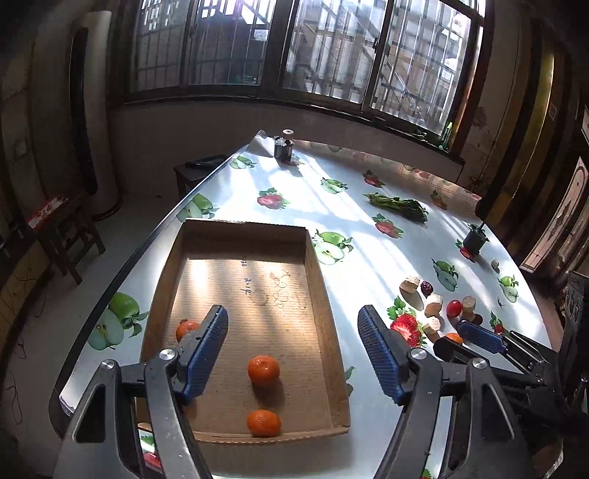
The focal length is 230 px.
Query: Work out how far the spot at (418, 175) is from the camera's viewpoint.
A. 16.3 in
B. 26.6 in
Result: B.
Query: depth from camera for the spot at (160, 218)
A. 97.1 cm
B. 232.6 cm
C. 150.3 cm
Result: C.
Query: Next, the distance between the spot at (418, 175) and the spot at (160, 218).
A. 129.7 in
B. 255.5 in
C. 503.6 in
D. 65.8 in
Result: D.
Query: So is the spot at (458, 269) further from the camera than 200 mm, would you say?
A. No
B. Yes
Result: B.
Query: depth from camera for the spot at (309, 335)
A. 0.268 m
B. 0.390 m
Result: A.
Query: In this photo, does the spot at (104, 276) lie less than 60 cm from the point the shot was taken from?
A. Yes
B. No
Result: B.
